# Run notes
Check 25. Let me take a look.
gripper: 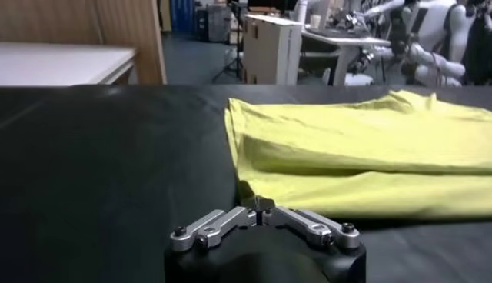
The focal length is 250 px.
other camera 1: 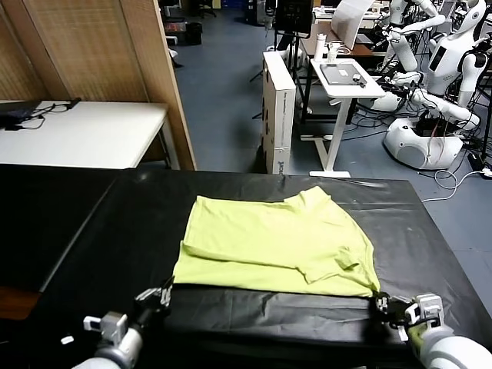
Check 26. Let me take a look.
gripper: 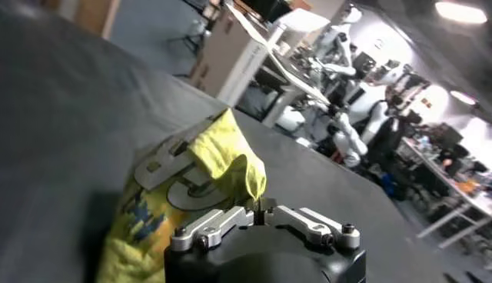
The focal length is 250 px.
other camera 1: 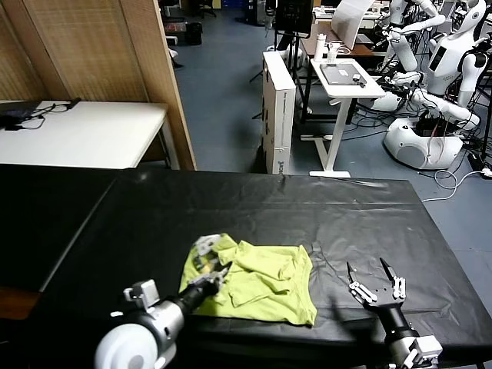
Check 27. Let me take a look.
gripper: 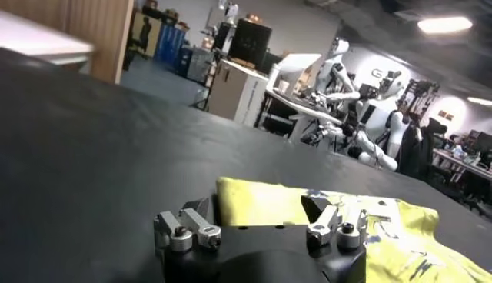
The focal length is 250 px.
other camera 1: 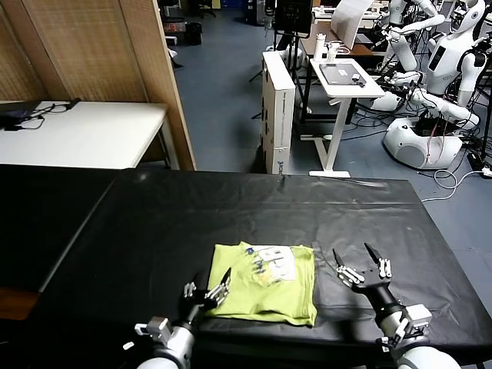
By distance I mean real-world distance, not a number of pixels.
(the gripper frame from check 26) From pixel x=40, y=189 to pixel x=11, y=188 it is 1.9 centimeters.
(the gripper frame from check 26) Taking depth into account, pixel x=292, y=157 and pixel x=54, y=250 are 48.2 centimeters apart.
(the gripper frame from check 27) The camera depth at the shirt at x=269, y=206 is 24.8 centimeters.
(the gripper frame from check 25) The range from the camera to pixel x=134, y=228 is 23.6 centimeters.
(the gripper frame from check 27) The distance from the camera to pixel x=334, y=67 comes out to 280.1 centimeters.
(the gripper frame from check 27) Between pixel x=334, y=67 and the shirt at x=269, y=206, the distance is 286.9 centimeters.
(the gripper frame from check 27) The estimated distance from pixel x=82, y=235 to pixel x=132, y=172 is 10.0 centimeters.
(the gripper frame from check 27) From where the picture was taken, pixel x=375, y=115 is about 200.3 centimeters away.
